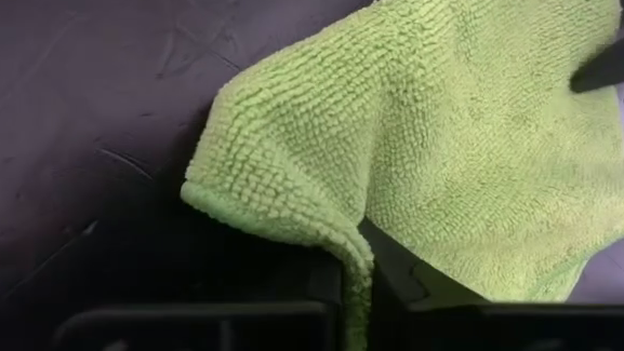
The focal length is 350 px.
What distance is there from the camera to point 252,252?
3.86 inches

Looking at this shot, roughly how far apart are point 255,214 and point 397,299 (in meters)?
0.037

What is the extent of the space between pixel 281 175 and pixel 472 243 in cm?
8.6

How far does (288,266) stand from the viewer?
0.072 m

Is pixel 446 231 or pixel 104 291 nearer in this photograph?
pixel 104 291

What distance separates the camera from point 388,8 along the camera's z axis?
4.09 inches

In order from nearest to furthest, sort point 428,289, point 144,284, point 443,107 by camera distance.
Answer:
point 428,289 < point 144,284 < point 443,107

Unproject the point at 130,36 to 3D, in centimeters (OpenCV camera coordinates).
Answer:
(-4.3, -3.3, 8.2)

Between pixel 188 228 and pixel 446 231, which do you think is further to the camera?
pixel 446 231

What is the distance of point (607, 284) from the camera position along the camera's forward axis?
0.625 ft

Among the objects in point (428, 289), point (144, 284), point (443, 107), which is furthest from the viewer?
point (443, 107)

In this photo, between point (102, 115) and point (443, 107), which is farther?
point (443, 107)

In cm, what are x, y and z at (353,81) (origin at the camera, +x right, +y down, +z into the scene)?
(1.1, -2.6, 9.5)

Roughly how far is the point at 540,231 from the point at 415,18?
10.6 centimetres

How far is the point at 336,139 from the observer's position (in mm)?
94

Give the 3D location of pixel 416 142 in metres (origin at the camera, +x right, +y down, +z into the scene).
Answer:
(0.034, -0.011, 0.113)

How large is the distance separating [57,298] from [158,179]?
0.109 feet

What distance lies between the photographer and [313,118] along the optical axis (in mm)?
90

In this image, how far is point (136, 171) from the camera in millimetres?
84

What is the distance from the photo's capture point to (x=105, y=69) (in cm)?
8.0

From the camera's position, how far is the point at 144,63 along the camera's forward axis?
0.274 ft

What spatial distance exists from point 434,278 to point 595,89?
0.147 meters

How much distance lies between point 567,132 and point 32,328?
0.201 m
